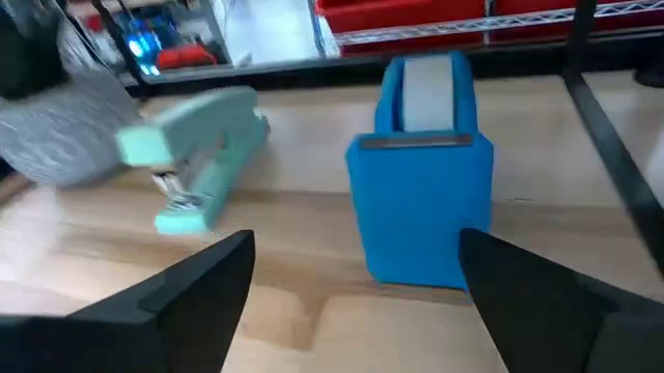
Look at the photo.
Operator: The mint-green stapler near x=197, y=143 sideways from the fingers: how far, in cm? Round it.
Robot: Around 9cm to the left.
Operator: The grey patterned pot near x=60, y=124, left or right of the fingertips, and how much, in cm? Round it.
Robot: 19cm to the left, approximately.
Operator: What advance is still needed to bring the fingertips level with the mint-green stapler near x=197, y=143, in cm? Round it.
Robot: Estimated 9cm.
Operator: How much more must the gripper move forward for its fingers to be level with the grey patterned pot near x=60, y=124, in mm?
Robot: 129mm from the fingertips.
